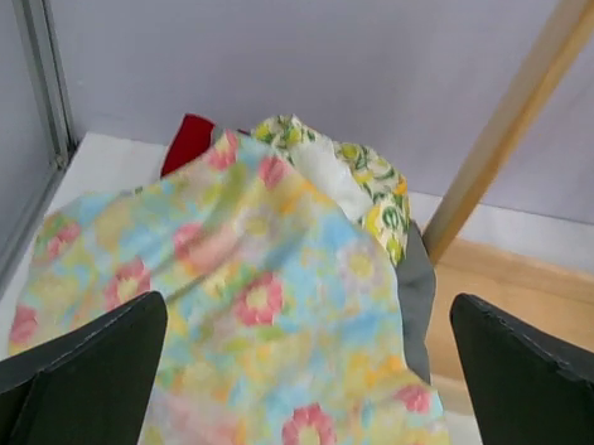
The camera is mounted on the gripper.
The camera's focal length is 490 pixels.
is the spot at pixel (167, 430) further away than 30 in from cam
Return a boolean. false
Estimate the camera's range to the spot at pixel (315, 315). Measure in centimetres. 42.4 cm
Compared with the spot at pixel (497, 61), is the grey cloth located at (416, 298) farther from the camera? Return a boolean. false
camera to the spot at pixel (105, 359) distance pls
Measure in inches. 4.2 in
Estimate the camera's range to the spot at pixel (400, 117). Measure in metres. 0.712 m
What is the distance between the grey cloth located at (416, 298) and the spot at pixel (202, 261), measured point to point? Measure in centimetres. 20.2 cm
